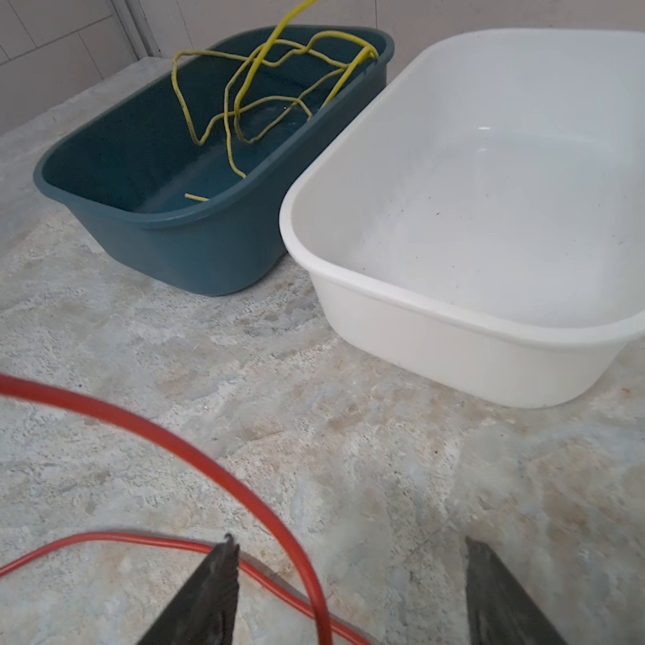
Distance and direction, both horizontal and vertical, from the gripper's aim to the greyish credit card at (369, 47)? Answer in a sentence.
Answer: I can't spot any greyish credit card.
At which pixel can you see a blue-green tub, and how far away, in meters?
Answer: (172, 255), 0.212 m
